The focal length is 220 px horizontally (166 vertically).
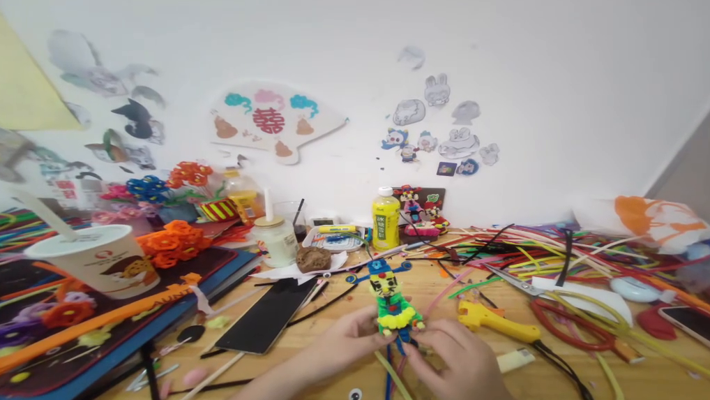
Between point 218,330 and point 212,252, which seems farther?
point 212,252

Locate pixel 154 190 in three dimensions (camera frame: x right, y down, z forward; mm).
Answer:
(-471, -26, 630)

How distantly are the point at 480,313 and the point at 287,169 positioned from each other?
57.9 cm

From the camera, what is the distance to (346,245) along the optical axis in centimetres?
56.3

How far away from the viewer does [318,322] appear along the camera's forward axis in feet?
1.14

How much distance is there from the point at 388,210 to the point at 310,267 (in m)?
0.21

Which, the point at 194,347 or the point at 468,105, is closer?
the point at 194,347

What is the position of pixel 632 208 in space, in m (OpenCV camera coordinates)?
(0.632, 0.025, 0.408)

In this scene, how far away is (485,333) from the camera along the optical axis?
0.931ft

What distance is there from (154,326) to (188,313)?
38 mm

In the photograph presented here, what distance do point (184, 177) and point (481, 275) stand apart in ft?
2.38

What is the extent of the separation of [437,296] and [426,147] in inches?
16.65

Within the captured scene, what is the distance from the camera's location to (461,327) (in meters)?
0.20

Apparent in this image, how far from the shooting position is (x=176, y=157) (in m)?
0.66

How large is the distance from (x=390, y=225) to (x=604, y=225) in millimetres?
537

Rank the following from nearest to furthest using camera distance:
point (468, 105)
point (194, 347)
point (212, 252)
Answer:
point (194, 347)
point (468, 105)
point (212, 252)

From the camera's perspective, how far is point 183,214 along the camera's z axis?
691mm

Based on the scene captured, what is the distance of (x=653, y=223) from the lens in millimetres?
355

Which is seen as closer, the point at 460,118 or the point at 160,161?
the point at 460,118

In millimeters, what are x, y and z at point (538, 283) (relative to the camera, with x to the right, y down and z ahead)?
(343, 208, 351)

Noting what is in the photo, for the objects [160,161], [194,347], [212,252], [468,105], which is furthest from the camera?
[160,161]

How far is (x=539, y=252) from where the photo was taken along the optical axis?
417mm

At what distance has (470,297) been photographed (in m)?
0.33
